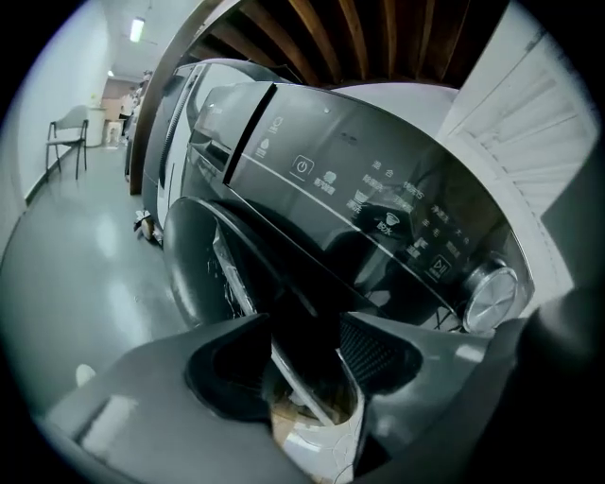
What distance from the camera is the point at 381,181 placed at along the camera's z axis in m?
0.089

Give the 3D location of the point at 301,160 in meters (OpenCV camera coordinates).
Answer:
(-0.003, -0.070, 0.108)

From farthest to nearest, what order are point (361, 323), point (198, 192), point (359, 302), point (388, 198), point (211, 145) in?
point (198, 192), point (211, 145), point (359, 302), point (388, 198), point (361, 323)

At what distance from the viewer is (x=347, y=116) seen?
0.283 ft

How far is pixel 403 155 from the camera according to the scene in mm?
78

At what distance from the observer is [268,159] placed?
12.1 cm

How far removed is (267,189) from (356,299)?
0.129m

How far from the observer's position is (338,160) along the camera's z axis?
0.097 m

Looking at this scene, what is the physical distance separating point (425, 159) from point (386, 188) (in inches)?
1.44

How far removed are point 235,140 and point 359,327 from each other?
8.01 inches

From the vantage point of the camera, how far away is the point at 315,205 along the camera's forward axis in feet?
0.369

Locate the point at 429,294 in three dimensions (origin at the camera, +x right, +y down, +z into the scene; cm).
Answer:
(9.7, 3.9, 8.7)

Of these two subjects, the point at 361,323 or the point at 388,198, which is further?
the point at 388,198

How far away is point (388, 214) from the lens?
91 millimetres

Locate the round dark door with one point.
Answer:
(203, 255)

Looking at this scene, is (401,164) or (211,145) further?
(211,145)

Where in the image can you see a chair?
(66,142)

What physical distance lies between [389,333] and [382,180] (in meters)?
0.093

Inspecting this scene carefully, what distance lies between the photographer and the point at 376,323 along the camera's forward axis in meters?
0.062
